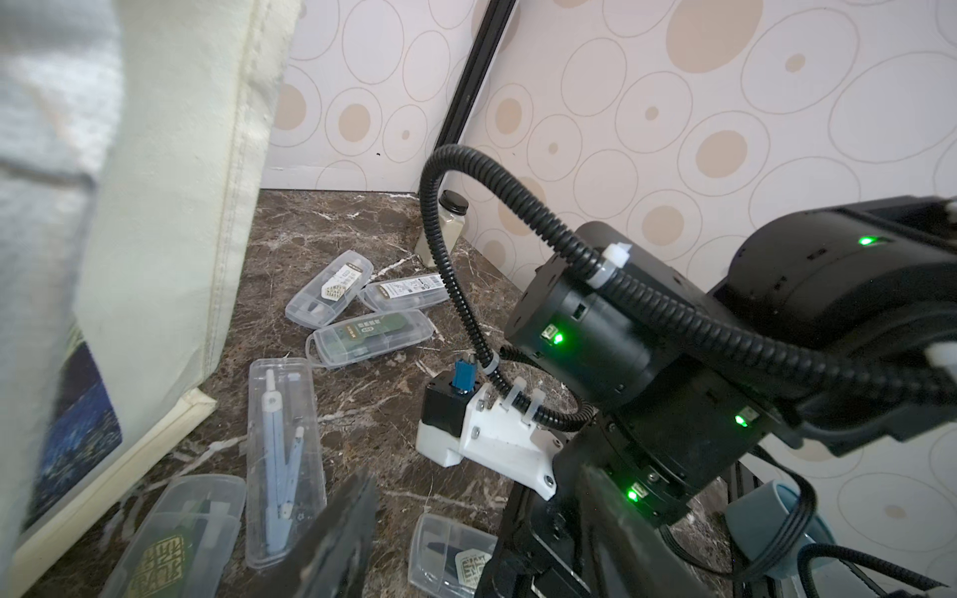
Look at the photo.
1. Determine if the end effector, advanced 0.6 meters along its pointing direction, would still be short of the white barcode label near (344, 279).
No
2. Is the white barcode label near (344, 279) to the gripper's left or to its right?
left
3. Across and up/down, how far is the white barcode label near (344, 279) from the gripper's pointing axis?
Left: 0.149 meters, down: 0.067 meters
